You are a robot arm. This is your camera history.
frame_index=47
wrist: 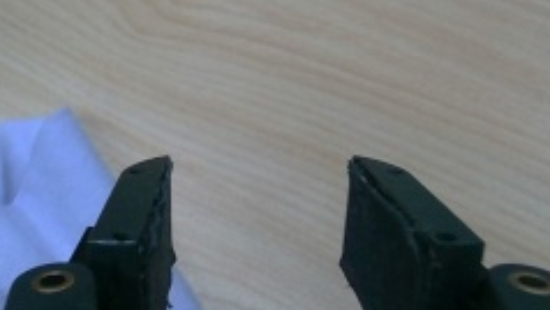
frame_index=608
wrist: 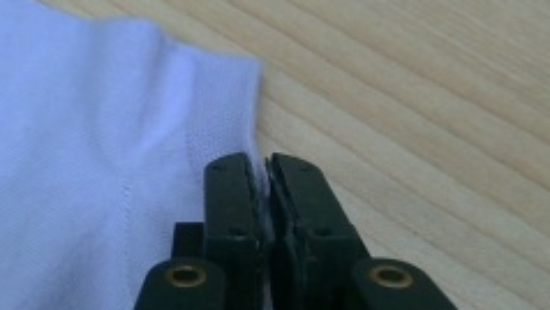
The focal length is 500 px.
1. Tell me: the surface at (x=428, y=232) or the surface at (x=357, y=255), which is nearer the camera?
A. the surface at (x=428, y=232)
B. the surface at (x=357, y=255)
B. the surface at (x=357, y=255)
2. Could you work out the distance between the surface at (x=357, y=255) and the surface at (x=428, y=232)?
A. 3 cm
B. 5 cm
B. 5 cm
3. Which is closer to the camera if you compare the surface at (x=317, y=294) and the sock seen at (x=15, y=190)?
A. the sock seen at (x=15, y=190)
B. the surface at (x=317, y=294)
B. the surface at (x=317, y=294)
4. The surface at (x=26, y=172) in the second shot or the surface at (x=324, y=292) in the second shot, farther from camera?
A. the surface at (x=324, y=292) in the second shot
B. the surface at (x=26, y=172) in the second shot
B. the surface at (x=26, y=172) in the second shot
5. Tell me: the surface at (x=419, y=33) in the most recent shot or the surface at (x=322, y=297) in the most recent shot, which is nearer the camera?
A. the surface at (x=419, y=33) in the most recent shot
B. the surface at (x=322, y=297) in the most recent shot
B. the surface at (x=322, y=297) in the most recent shot
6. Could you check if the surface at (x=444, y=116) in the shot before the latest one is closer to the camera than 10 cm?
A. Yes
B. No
B. No
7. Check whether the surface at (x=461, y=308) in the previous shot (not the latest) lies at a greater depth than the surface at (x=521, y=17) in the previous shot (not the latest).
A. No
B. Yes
A. No
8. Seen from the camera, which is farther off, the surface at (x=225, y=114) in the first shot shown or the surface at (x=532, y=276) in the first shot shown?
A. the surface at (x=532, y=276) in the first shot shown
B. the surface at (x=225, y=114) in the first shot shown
B. the surface at (x=225, y=114) in the first shot shown
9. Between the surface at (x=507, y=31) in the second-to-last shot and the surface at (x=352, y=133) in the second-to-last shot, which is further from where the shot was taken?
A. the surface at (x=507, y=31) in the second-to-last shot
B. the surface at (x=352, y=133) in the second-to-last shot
A. the surface at (x=507, y=31) in the second-to-last shot
